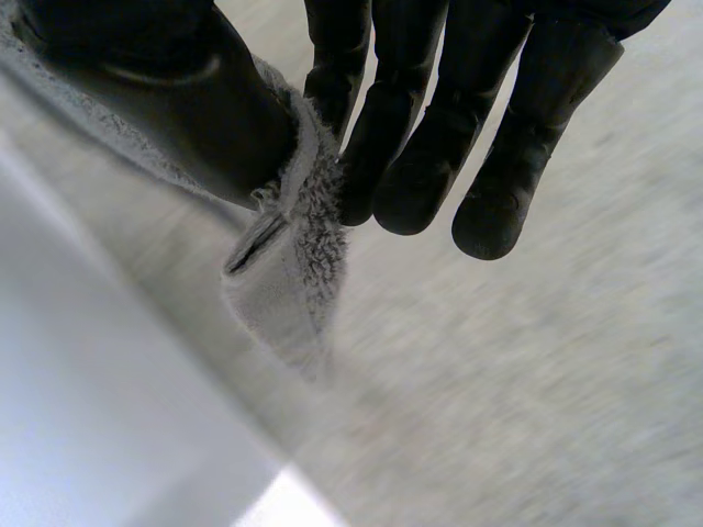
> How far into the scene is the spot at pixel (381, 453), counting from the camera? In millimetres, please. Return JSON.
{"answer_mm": 589}
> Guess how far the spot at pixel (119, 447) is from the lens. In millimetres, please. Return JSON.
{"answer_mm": 452}
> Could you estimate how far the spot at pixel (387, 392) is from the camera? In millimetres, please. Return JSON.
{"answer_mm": 586}
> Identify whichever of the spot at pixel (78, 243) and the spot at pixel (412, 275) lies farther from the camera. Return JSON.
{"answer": "spot at pixel (78, 243)"}
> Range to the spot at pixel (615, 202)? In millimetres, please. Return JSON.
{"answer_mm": 514}
